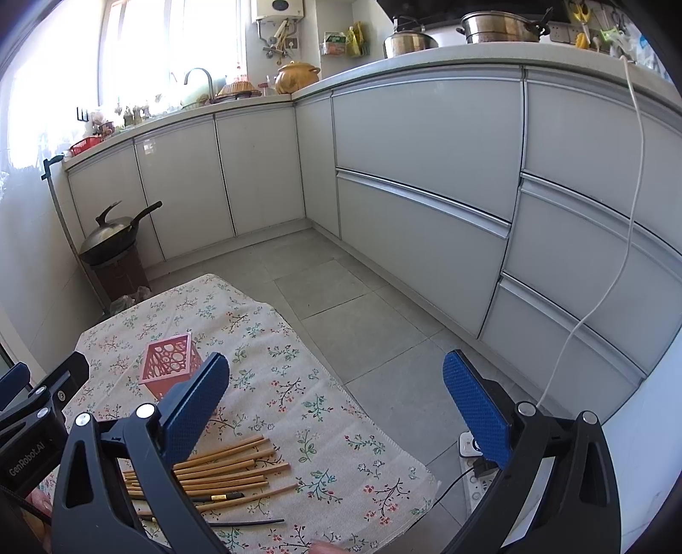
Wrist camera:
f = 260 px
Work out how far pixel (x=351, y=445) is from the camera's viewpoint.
0.276 m
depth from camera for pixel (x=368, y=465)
0.251 m
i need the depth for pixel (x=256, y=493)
0.224 m
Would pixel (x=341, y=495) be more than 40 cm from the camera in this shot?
no
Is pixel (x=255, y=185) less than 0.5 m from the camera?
no
